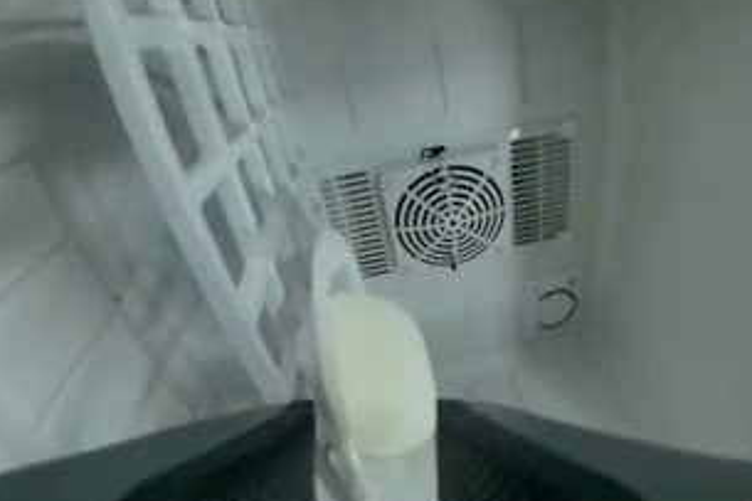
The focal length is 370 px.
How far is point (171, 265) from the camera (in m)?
0.264
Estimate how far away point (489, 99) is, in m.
0.233
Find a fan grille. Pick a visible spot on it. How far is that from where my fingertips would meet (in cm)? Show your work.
Where the fingertips would meet: at (408, 389), depth ≈ 11.0 cm
Fan grille: at (452, 206), depth ≈ 25.4 cm
Ahead = object depth − fingertip depth = 25.4 − 11.0 = 14.4 cm
Right of the fingertips ≈ 4.0 cm
Down from the fingertips ≈ -6.2 cm
Total distance = √(ahead² + right² + down²) = √(14.4² + 4.0² + (-6.2)²) = 16.2 cm
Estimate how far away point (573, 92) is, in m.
0.233
